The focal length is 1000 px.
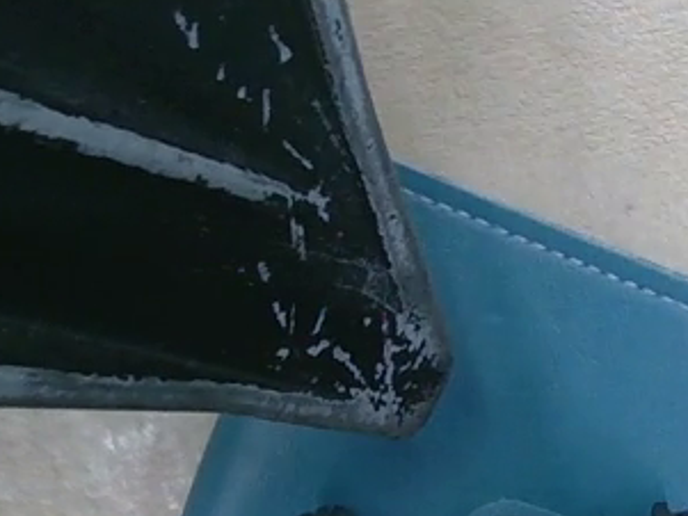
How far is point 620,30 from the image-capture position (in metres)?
0.162

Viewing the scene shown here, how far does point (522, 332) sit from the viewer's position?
0.479 ft

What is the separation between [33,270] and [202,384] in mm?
20

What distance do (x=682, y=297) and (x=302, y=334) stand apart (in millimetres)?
66

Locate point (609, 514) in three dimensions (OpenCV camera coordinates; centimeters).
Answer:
(4.1, 4.0, 14.7)

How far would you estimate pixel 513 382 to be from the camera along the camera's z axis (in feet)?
0.482

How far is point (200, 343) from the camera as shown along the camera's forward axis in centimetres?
10.2

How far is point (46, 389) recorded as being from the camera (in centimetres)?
9.1

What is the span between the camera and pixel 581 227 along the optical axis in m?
0.164

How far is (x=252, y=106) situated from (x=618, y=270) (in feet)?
0.231

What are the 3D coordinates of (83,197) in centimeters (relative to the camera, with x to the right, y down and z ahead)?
(-2.2, -0.5, 9.1)

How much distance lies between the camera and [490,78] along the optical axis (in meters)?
0.165

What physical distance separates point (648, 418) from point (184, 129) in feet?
0.285

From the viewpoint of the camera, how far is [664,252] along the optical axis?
0.162 metres

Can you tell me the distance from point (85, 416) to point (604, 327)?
9.0cm

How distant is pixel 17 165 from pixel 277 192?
0.024 metres

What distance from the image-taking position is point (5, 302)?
0.090 m

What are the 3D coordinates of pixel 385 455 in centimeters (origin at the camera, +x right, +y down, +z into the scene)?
(0.7, 3.0, 15.0)
